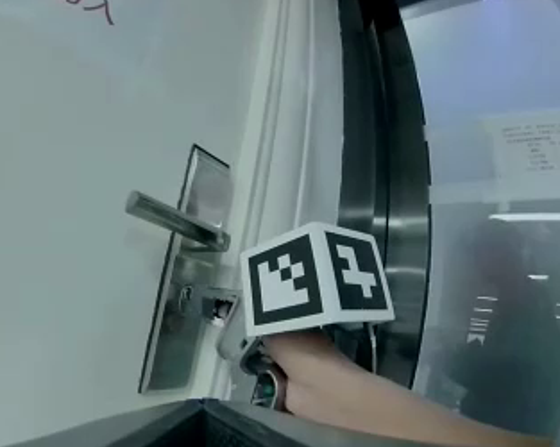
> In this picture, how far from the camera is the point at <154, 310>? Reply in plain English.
I'd say 27.9 centimeters.
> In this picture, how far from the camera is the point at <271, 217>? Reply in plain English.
I'd say 41.3 centimeters.
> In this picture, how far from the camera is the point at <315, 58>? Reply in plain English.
I'd say 58.9 centimeters.
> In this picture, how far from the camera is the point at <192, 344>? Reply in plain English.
I'd say 31.1 centimeters.
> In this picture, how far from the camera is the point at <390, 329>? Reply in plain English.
I'd say 59.5 centimeters.
